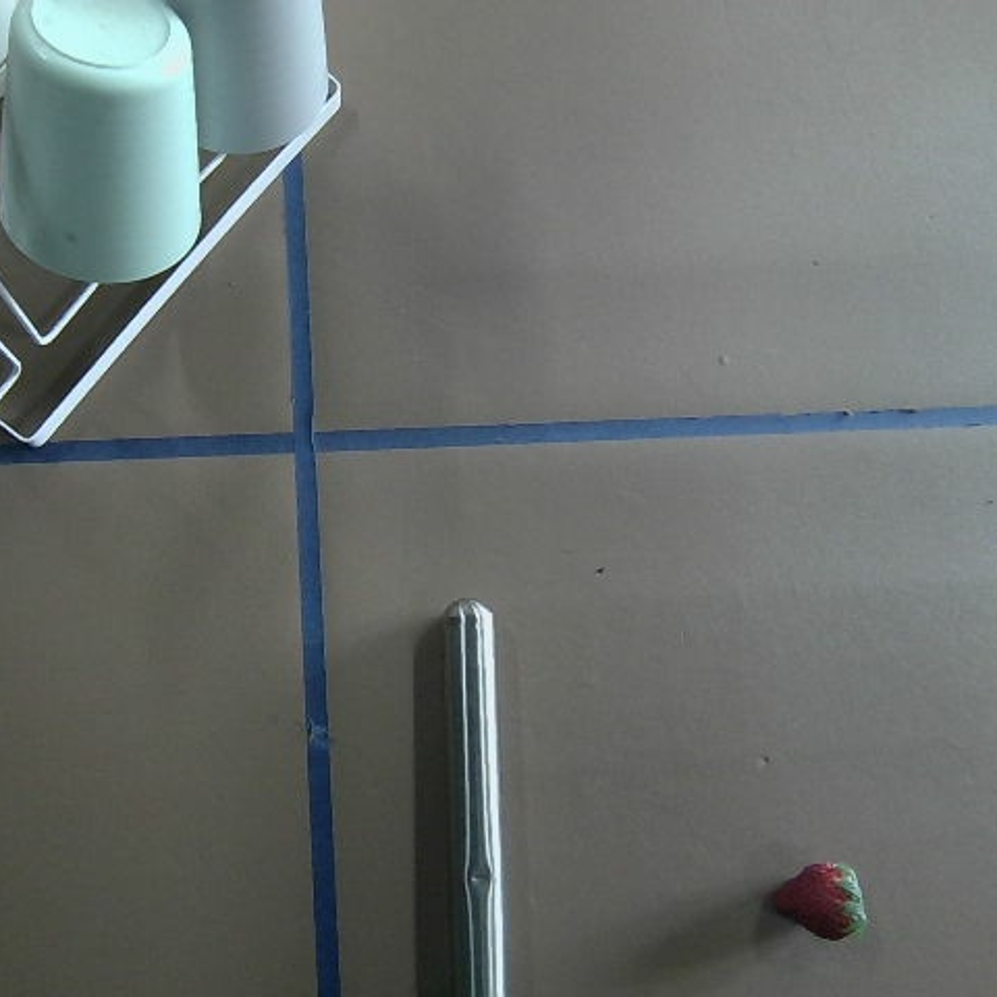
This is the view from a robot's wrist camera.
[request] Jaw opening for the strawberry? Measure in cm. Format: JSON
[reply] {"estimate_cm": 3.4}
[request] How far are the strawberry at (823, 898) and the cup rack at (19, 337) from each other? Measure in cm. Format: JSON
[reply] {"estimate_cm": 43.5}
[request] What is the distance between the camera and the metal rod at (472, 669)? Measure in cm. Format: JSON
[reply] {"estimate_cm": 42.6}
